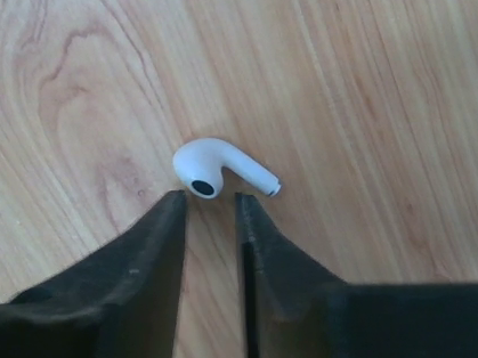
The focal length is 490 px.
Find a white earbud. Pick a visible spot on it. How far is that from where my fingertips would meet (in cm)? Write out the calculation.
Where the fingertips would meet: at (210, 205), depth ≈ 14.9 cm
White earbud: at (205, 154), depth ≈ 14.6 cm
Forward = object depth - fingertip depth = 14.6 - 14.9 = -0.3 cm
Right of the fingertips ≈ -0.1 cm
Down from the fingertips ≈ -1.6 cm
Total distance = √(forward² + right² + down²) = √((-0.3)² + (-0.1)² + (-1.6)²) = 1.6 cm
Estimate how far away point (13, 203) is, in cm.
16.0
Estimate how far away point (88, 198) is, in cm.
15.7
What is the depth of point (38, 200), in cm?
15.9
